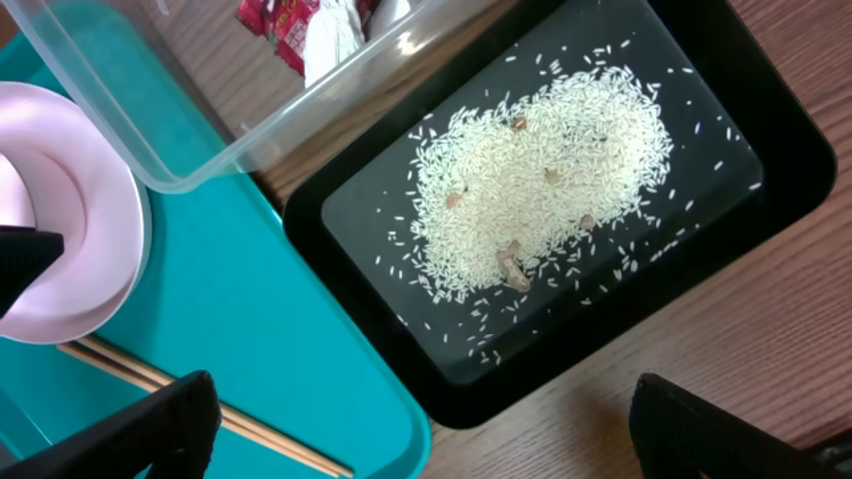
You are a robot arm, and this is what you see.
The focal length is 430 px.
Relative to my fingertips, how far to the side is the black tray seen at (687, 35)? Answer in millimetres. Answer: Something like 158 millimetres to the right.
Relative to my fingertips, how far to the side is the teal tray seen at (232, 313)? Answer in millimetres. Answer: Something like 144 millimetres to the left.
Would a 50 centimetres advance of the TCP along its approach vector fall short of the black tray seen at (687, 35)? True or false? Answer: false
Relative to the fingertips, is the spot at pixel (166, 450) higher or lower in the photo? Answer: The spot at pixel (166, 450) is lower in the photo.
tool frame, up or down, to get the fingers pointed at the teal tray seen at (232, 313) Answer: It's down in the gripper's frame.
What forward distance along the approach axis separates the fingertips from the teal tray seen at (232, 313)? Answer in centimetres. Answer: 19.7 centimetres in the pointing direction.
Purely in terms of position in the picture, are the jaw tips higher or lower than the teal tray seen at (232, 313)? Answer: The jaw tips are lower in the picture.
